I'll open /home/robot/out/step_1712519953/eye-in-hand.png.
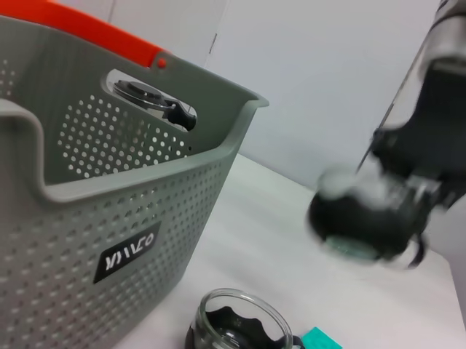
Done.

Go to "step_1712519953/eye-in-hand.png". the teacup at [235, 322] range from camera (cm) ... 37
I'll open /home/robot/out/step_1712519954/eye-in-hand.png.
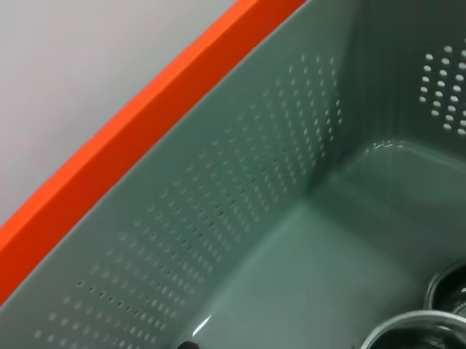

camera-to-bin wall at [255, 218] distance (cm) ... 32
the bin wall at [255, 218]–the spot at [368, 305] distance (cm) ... 10
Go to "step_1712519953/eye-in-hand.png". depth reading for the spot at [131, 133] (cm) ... 46
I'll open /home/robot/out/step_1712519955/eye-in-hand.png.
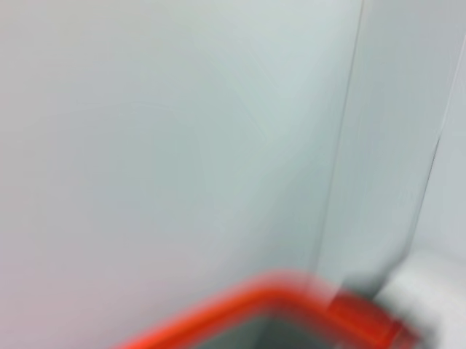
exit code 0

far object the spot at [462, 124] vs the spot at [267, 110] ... spot at [462, 124]
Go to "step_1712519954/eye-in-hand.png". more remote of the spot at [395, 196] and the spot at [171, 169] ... spot at [395, 196]
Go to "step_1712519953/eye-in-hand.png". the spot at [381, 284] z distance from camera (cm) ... 61
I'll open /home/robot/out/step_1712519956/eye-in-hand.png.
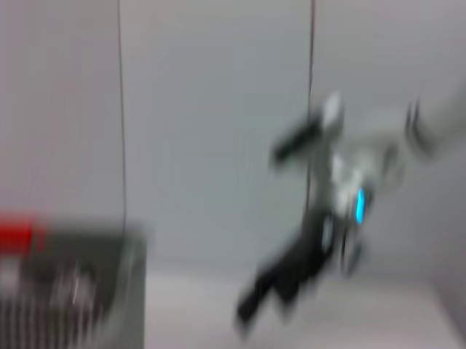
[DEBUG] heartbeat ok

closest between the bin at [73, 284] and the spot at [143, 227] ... bin at [73, 284]
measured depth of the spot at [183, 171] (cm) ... 91
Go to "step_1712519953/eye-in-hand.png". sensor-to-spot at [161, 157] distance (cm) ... 45
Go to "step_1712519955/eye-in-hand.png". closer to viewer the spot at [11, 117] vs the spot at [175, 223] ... spot at [11, 117]
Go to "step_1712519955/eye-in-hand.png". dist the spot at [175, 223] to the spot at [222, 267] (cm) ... 10
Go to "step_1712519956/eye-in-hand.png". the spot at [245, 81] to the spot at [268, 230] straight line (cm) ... 30
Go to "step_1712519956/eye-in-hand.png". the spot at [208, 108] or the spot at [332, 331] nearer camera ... spot at [332, 331]
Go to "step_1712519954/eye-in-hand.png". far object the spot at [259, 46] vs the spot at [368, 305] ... spot at [368, 305]
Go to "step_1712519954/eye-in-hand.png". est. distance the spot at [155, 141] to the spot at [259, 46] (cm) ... 7
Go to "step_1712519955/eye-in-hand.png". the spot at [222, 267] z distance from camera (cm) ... 47
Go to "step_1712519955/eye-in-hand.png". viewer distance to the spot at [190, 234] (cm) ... 42
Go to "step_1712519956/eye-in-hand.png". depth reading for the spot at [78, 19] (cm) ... 88
